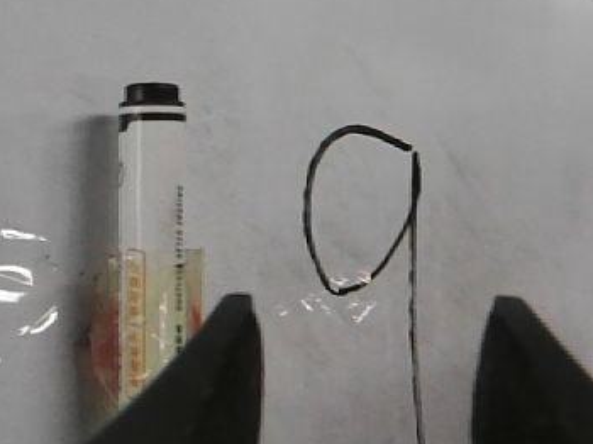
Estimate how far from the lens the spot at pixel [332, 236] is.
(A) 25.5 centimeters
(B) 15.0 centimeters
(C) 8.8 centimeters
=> (A) 25.5 centimeters
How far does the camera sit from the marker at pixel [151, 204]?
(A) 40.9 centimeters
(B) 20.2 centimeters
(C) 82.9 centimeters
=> (B) 20.2 centimeters
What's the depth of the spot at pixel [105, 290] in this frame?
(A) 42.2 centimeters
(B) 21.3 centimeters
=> (B) 21.3 centimeters
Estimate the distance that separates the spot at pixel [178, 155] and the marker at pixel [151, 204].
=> 1.4 centimeters
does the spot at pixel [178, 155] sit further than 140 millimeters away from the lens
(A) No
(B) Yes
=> (B) Yes
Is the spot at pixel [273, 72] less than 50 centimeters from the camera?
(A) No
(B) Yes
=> (B) Yes
